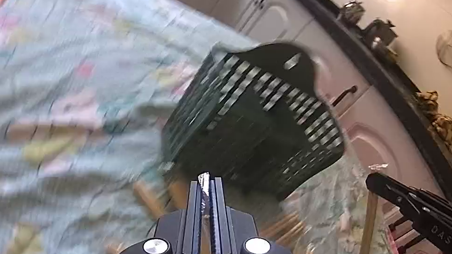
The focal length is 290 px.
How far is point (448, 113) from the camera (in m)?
0.868
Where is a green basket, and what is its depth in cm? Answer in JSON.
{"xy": [249, 121], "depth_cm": 25.1}
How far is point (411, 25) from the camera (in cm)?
107.7
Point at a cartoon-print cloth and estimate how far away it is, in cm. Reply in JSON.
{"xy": [4, 174], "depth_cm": 19.5}
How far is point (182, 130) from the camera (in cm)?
28.0
